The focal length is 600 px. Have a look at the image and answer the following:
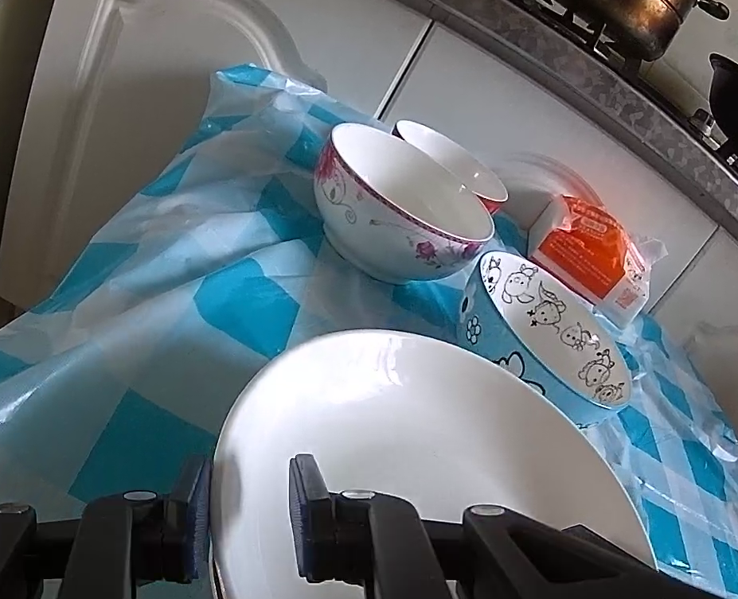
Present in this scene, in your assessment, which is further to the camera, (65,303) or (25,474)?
(65,303)

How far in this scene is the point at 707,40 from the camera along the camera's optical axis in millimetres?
873

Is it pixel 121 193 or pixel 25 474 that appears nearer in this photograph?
pixel 25 474

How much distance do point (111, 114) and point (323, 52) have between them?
0.241 metres

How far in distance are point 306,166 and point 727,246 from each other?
490 millimetres

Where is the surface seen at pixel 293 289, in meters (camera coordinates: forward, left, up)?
(0.297, 0.038, 0.005)

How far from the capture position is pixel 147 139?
1.937 feet

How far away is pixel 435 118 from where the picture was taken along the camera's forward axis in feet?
1.833

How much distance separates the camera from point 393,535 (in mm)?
87

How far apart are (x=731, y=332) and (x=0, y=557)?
77.0 cm

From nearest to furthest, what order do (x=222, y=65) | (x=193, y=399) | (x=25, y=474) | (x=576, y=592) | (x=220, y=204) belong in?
(x=576, y=592) → (x=25, y=474) → (x=193, y=399) → (x=220, y=204) → (x=222, y=65)

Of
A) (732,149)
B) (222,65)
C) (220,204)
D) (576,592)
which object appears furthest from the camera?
(732,149)

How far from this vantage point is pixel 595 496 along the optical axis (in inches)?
7.94

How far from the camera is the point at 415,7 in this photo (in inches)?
19.66

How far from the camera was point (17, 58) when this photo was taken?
60.4 cm

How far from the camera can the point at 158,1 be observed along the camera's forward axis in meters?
0.509

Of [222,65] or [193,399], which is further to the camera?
[222,65]

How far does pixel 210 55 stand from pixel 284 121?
0.635 ft

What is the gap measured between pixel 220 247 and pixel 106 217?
0.434m

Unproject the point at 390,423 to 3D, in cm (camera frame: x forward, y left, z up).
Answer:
(20.3, -0.8, -4.3)

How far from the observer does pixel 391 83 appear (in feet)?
1.786

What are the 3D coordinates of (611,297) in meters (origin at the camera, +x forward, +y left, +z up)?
(0.521, -0.229, 0.003)

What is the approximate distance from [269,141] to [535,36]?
0.274 metres
